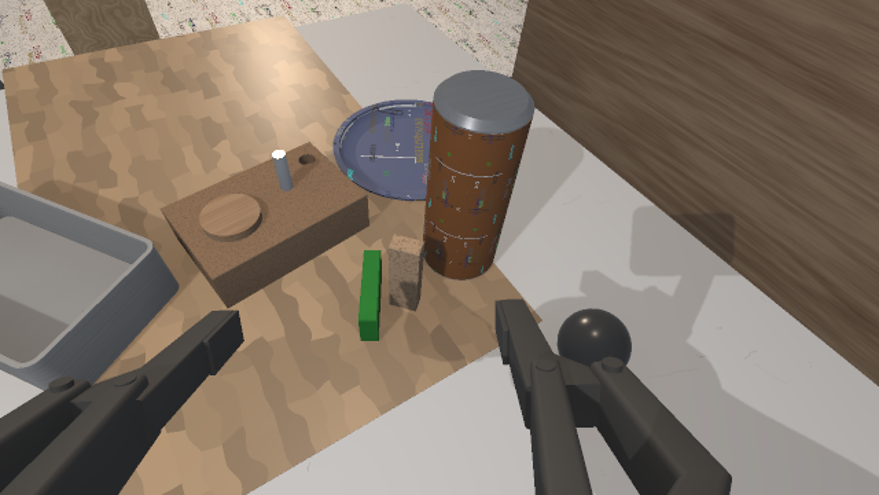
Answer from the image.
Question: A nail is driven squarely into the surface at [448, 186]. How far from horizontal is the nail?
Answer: Approx. 0 deg

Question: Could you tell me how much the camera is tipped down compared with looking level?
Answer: Approx. 51 deg

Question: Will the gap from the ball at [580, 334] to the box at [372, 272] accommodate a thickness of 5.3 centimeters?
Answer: Yes

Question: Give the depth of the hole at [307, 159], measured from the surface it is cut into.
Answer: Approx. 0.9 centimeters

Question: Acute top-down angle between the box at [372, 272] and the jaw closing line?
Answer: Approx. 89 deg

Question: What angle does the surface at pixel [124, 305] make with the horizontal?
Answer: Approx. 90 deg

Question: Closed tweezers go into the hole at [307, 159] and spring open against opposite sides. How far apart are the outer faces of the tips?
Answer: Approx. 1.2 centimeters

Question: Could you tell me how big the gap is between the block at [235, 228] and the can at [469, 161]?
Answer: Approx. 4.4 centimeters

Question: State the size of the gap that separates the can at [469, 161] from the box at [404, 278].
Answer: Approx. 2.2 centimeters

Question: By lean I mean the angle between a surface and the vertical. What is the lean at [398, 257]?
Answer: Approx. 1 deg

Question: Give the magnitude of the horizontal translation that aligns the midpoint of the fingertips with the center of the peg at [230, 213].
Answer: Approx. 16.5 centimeters

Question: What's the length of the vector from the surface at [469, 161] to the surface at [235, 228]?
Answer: Approx. 15.6 centimeters

